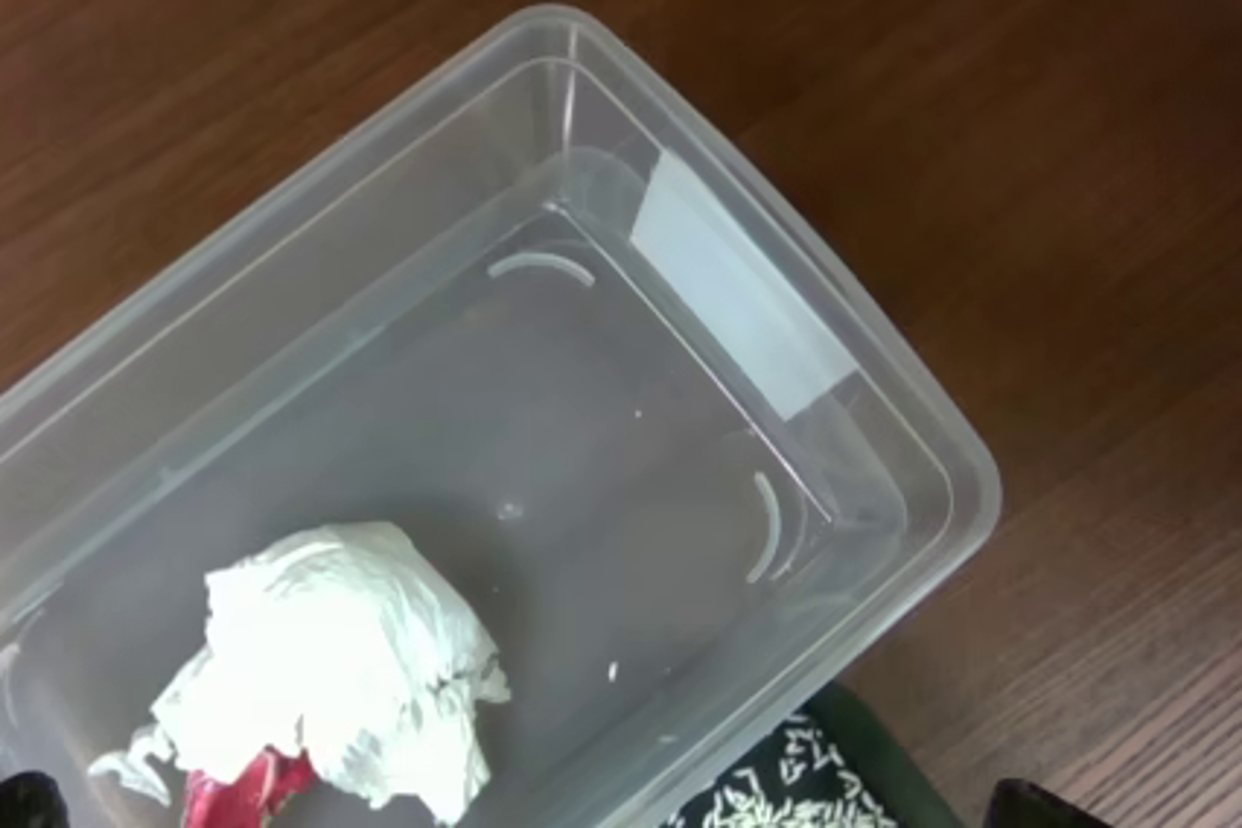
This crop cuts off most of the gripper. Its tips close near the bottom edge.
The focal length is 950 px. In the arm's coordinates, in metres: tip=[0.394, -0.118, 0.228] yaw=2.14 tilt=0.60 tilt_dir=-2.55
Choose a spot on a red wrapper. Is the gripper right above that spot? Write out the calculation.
Red wrapper: at (228, 814)
Going straight down, the gripper lands at: (535, 694)
Error right in the image ≈ -0.097 m
Error up in the image ≈ -0.037 m
Image right, in the arm's axes = (cos(yaw), sin(yaw)) = (cos(2.14), sin(2.14)) = (-0.539, 0.842)
Image up, in the arm's axes = (-sin(yaw), cos(yaw)) = (-0.842, -0.539)
Move = error right × image right + error up × image up = -0.097 × (-0.539, 0.842) + (-0.037) × (-0.842, -0.539) = (0.083, -0.062) m
Target = tip + move = (0.394, -0.118) + (0.083, -0.062) = (0.477, -0.180) m
Length of the move = √(0.083² + (-0.062)²) = 0.104 m
Lined up (within 0.02 m)? 0.104 ≥ 0.02, so no
